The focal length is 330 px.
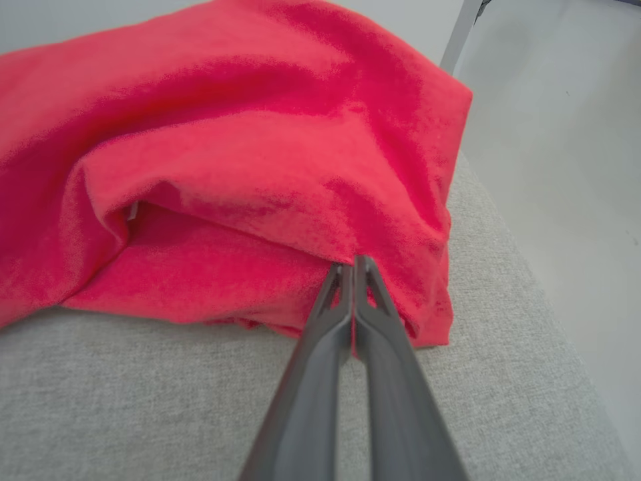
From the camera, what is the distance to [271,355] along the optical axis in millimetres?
120

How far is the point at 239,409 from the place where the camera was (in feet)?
0.370

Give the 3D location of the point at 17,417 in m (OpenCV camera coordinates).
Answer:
(-0.095, 0.055, 0.103)

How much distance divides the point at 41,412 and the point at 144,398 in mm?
31

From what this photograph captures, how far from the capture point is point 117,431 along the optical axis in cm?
10.6

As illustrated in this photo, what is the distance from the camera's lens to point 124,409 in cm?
10.9

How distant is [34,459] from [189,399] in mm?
46

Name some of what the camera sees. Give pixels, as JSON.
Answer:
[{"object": "red garment", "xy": [213, 153]}]

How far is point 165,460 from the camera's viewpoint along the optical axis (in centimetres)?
10.5

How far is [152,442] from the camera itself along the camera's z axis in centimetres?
10.6

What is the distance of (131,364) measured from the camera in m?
0.115

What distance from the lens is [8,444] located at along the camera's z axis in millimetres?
100

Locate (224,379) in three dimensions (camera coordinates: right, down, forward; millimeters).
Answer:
(-34, 49, 118)

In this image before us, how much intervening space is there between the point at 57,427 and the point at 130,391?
2.3 cm

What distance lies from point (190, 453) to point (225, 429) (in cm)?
1.2
